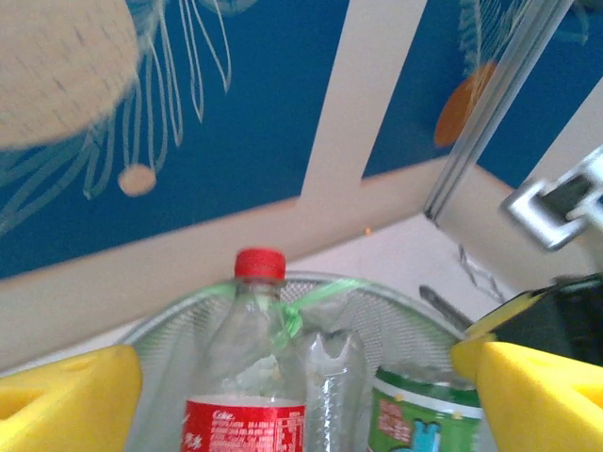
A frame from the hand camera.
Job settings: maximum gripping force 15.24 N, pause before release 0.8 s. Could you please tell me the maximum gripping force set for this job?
15.24 N
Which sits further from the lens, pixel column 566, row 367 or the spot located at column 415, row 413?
The spot located at column 415, row 413
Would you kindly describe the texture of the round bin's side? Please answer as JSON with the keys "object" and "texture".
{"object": "round bin", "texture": "fine mesh"}
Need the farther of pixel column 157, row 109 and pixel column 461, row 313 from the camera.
Pixel column 461, row 313
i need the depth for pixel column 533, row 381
7.2 cm
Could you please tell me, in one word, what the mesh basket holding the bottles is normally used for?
Trash
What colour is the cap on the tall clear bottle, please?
Bright red
